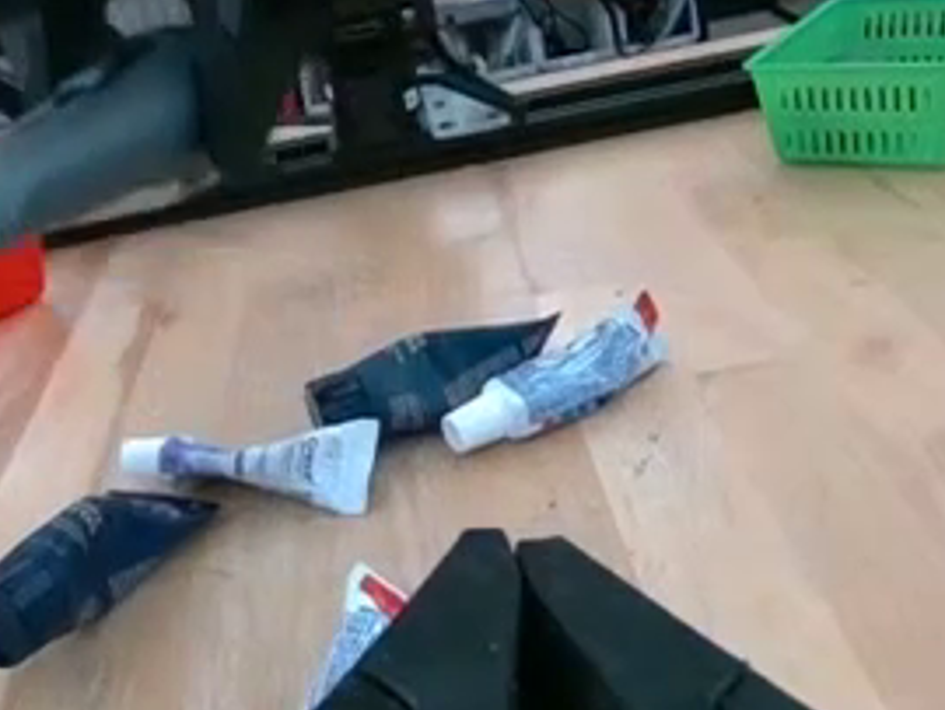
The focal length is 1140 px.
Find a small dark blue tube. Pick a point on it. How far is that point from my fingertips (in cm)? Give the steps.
Where the fingertips would meet: at (503, 574), depth: about 10.9 cm
Small dark blue tube: at (103, 543), depth: about 36.4 cm
Ahead = object depth - fingertip depth = 36.4 - 10.9 = 25.5 cm
Right of the fingertips: about -10.4 cm
Down from the fingertips: about 3.4 cm
Straight-line distance = sqrt(ahead^2 + right^2 + down^2) = sqrt(25.5^2 + (-10.4)^2 + 3.4^2) = 27.7 cm
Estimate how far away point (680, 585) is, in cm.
33.0
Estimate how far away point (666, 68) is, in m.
0.75
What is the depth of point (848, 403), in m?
0.40
